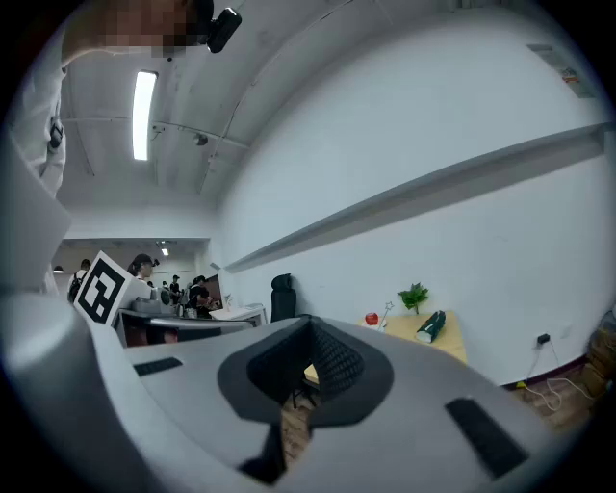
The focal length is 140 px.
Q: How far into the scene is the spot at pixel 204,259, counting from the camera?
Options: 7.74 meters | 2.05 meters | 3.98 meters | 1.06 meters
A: 3.98 meters
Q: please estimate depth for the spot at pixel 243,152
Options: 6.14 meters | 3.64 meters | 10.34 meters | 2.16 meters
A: 2.16 meters
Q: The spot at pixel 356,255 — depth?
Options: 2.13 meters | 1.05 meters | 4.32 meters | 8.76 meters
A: 1.05 meters
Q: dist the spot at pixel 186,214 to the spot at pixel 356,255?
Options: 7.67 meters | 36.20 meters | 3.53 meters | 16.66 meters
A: 3.53 meters
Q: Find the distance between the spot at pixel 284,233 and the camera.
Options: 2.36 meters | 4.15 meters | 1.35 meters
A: 1.35 meters
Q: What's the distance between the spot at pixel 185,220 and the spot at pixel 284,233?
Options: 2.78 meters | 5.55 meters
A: 2.78 meters
